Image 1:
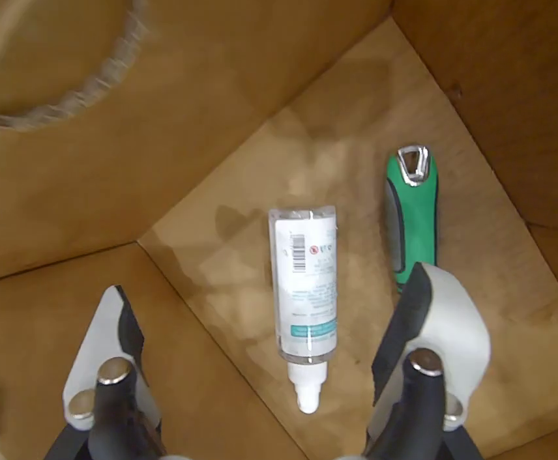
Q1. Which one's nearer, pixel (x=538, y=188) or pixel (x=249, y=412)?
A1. pixel (x=538, y=188)

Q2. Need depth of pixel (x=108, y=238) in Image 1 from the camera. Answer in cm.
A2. 21

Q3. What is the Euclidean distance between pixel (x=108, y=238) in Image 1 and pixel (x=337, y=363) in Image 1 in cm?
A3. 19

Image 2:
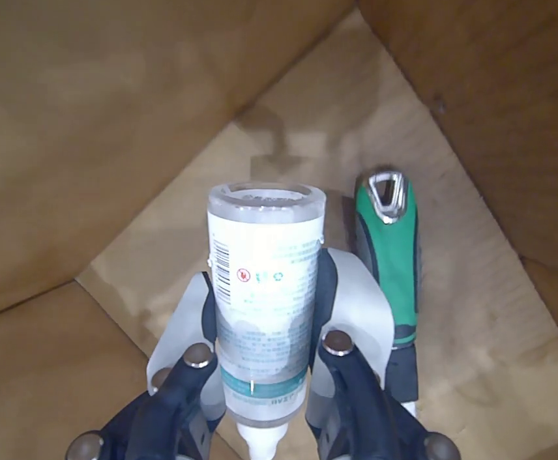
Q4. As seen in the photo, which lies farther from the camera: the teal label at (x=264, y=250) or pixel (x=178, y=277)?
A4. pixel (x=178, y=277)

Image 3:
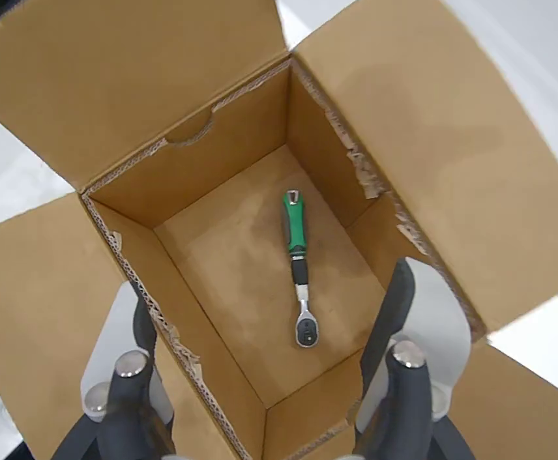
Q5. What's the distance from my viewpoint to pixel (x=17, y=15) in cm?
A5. 19

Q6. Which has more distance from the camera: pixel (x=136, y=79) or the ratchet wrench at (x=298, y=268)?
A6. ratchet wrench at (x=298, y=268)

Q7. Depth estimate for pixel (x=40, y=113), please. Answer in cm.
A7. 24

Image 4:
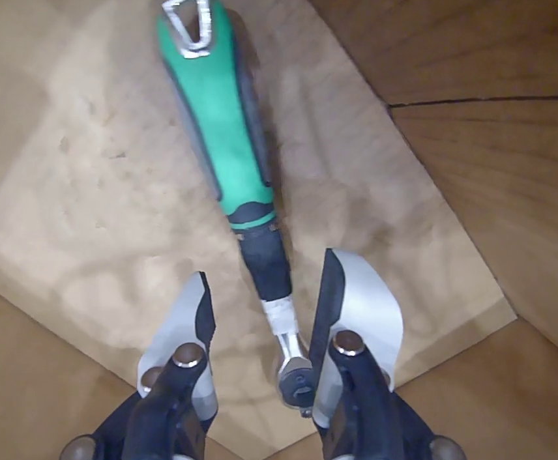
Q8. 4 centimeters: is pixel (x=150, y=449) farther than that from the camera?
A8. yes

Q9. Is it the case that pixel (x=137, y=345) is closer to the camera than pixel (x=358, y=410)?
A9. no

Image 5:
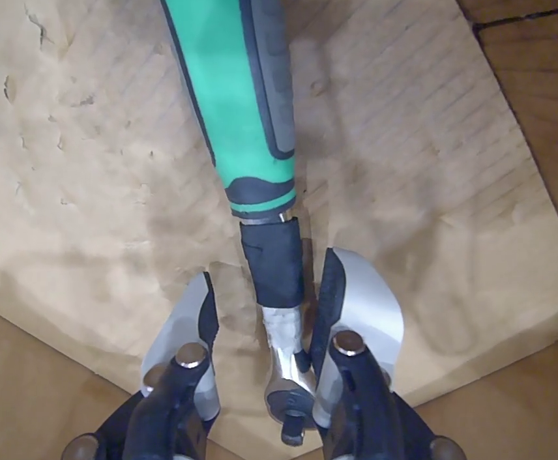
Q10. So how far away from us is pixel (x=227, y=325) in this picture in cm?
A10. 17

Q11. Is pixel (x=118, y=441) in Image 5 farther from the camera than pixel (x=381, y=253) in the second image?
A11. no

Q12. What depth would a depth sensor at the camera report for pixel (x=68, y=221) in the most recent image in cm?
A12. 14

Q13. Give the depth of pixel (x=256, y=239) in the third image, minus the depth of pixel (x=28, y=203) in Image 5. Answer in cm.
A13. 29

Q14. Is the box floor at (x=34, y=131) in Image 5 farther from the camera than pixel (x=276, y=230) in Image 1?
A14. no

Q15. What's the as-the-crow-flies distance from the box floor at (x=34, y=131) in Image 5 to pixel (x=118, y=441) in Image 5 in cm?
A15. 12

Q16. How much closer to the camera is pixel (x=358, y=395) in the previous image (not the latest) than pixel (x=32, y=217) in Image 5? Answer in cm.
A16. 7

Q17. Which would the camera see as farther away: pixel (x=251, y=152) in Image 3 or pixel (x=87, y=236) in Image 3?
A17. pixel (x=251, y=152) in Image 3

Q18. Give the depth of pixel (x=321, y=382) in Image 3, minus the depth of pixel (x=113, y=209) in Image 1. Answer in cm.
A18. 20

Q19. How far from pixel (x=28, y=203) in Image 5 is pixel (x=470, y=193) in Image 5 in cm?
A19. 19

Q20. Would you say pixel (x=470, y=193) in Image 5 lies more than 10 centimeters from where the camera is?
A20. yes

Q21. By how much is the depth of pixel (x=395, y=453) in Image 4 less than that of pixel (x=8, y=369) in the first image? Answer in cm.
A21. 7

